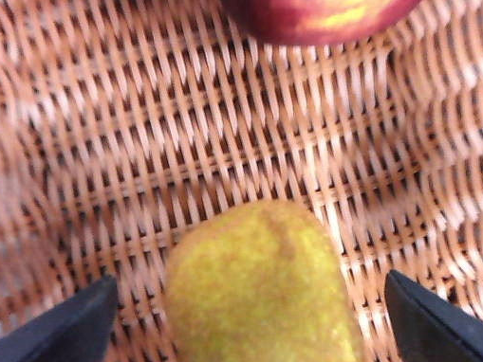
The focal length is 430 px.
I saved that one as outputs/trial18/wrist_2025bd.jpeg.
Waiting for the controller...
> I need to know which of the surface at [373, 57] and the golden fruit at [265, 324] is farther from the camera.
surface at [373, 57]
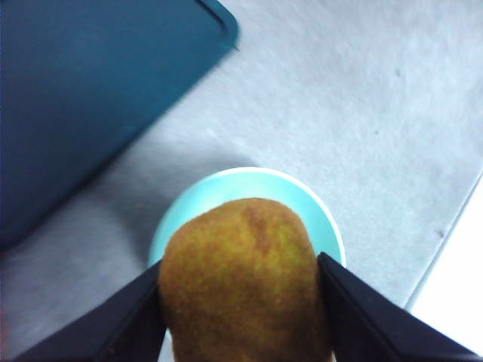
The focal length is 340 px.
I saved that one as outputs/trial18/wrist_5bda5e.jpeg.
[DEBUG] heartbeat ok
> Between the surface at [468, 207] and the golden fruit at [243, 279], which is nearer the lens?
golden fruit at [243, 279]
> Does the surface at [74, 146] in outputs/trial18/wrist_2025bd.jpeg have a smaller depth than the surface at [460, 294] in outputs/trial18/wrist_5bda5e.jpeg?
Yes.
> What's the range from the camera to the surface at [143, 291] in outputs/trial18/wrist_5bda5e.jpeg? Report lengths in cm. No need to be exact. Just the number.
9
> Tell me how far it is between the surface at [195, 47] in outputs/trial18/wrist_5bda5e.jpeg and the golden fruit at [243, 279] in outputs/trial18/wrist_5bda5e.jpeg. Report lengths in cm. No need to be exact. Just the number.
25
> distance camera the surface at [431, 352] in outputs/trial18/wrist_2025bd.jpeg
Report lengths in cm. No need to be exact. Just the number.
9
